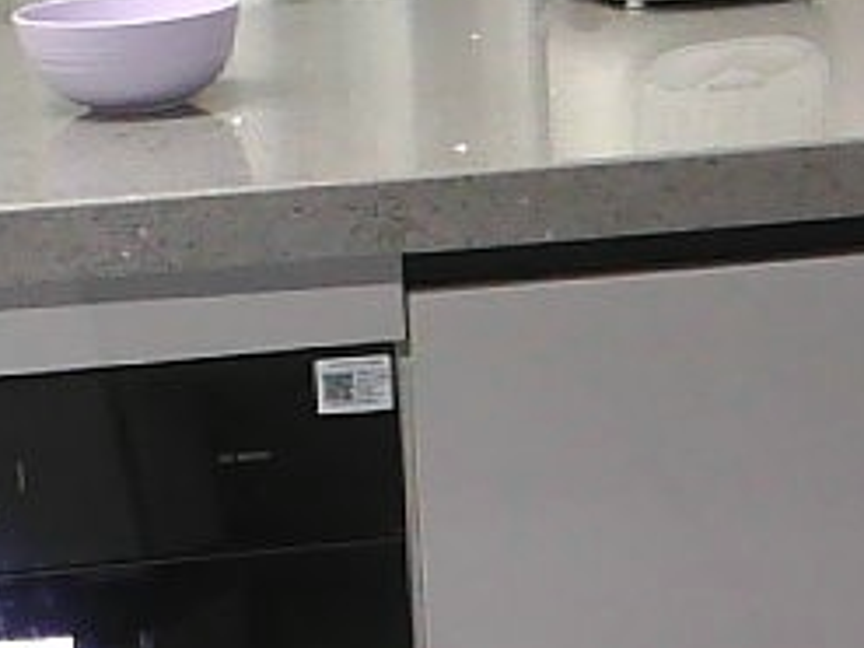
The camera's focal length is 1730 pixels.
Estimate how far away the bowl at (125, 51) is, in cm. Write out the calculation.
Physical size ≈ 11.4 cm
Edge pixels: (33, 59), (231, 43)
Size in the image = √((231 - 33)² + (59 - 43)²) = 199 px
Depth = focal length × physical size / size in the image = 1730 × 11.4 / 199 = 99.1 cm
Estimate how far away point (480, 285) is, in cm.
88.3
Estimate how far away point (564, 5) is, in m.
1.320
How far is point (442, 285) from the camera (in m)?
0.883
